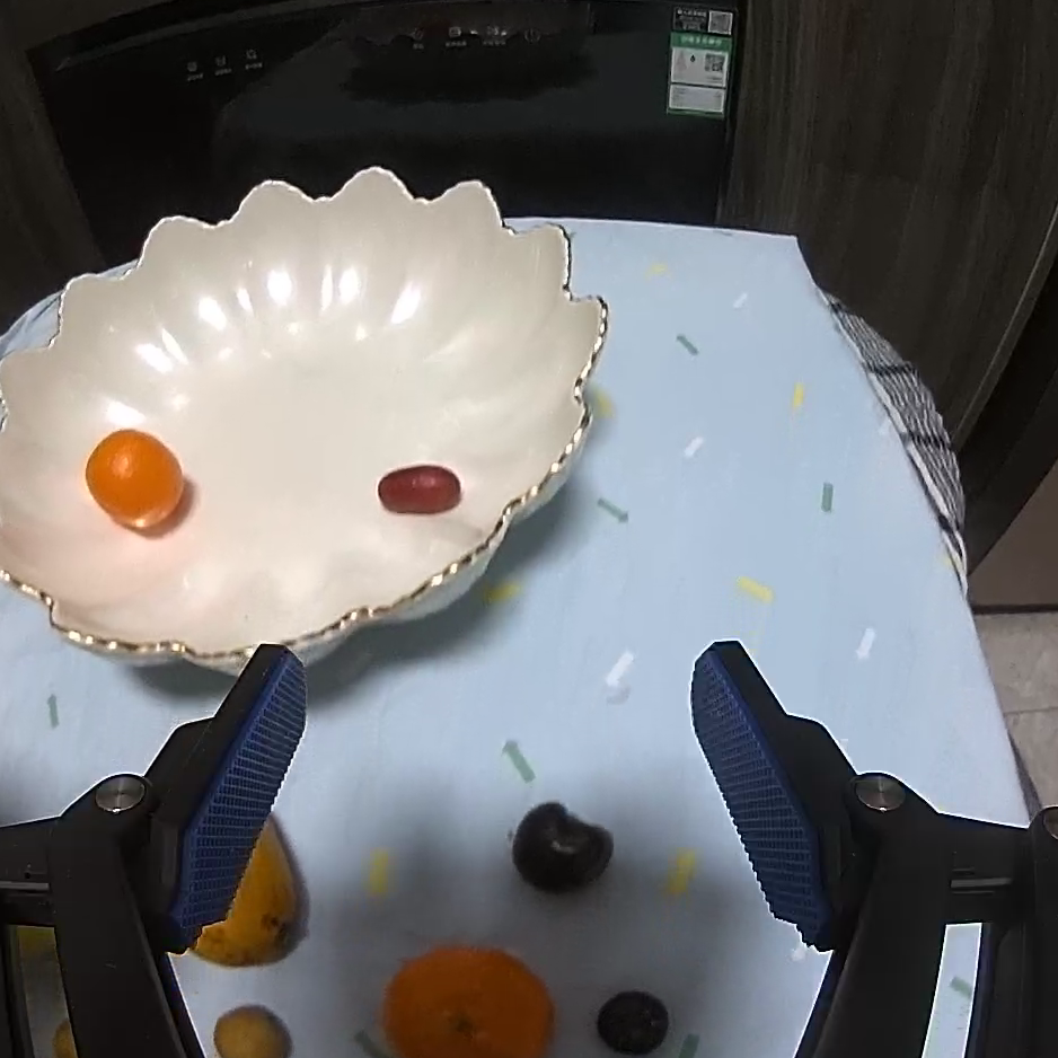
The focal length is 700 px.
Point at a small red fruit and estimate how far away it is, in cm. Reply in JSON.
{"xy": [420, 487], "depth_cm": 27.4}
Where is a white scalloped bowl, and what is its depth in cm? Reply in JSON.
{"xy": [554, 323], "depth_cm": 29.4}
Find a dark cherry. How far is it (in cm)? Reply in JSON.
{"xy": [563, 845], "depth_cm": 18.1}
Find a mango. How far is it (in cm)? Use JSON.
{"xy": [261, 906], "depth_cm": 16.7}
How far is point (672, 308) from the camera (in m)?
0.368
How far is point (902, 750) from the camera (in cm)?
20.1
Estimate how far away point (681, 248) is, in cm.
40.3
